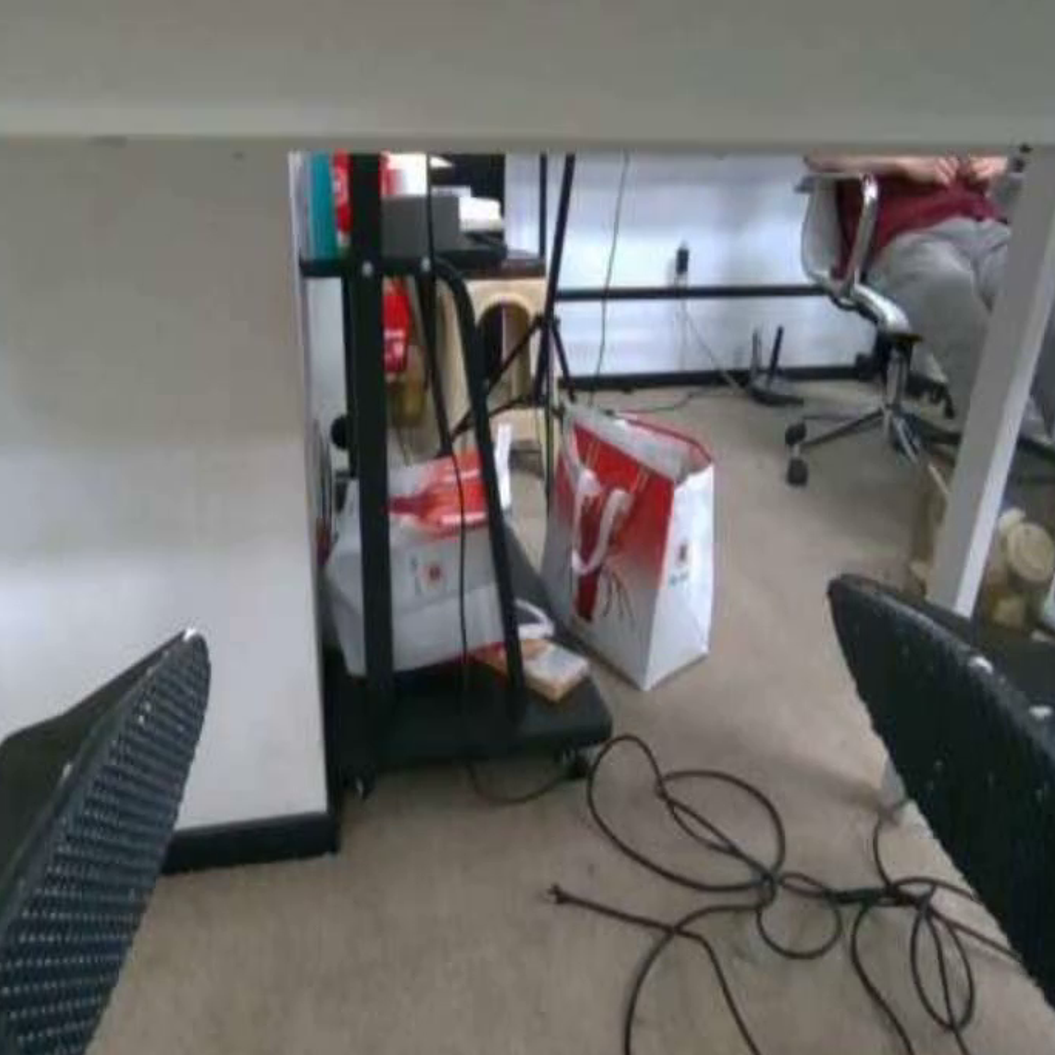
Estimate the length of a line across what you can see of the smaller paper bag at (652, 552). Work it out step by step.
True size ~ 30.9 cm
Opposite edges: (545, 541), (714, 559)
Size in pixels = sqrt((714 - 545)**2 + (559 - 541)**2) = 170 px
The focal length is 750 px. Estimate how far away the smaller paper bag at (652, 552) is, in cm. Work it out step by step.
Distance from the camera = focal length * true size / size in pixels = 750 * 30.9 / 170 = 136.3 cm
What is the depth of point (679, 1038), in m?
0.78
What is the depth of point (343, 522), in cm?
116.0
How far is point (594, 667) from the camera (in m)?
1.36
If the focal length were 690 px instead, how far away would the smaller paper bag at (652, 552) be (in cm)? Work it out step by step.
Distance from the camera = focal length * true size / size in pixels = 690 * 30.9 / 170 = 125.4 cm
